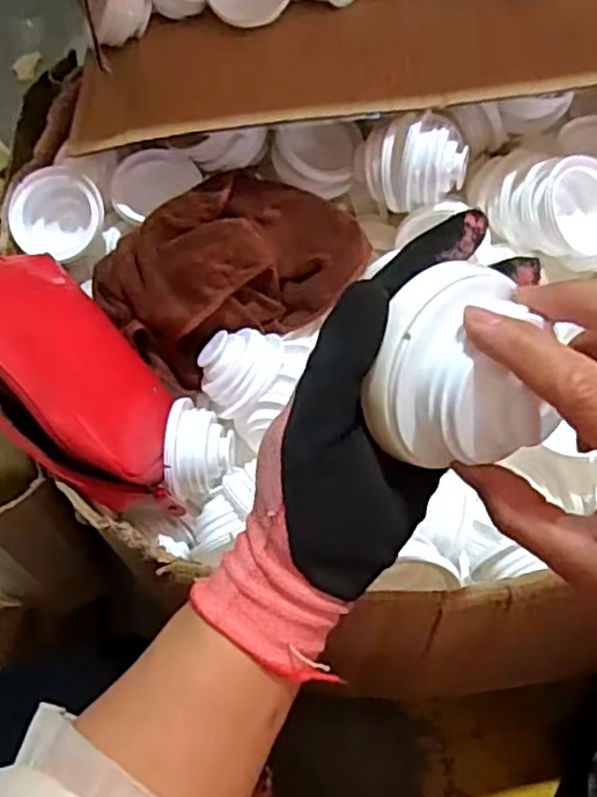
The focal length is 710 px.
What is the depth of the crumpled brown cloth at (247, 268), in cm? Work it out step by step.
Endpoints: (141, 355), (334, 202)
Real size ~ 18.9 cm
Size in the image = sqrt((334 - 141)**2 + (355 - 202)**2) = 246 px
Distance = focal length * real size / size in the image = 710 * 18.9 / 246 = 54.5 cm
